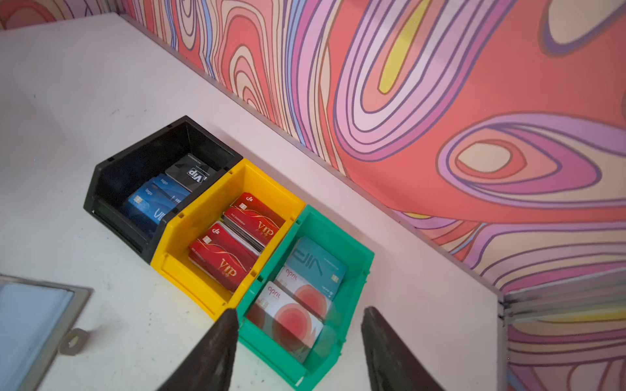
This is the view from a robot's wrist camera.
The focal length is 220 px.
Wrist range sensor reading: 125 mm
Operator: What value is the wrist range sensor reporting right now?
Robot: 125 mm
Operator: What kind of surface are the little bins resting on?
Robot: A plain white tabletop
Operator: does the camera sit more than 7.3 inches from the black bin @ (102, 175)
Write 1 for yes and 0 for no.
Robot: 1
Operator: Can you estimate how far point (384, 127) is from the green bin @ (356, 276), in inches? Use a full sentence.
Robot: A string stretched from the green bin @ (356, 276) to point (384, 127) would measure 10.3 inches.
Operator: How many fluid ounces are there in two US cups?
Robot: 16 fluid ounces
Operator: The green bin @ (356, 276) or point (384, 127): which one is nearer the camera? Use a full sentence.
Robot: In the depth comparison of the green bin @ (356, 276) and point (384, 127), the closer one is the green bin @ (356, 276).
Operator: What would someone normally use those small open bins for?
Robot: They are used for sorting and storing small items.
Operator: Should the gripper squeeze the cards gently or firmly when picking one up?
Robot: Gently
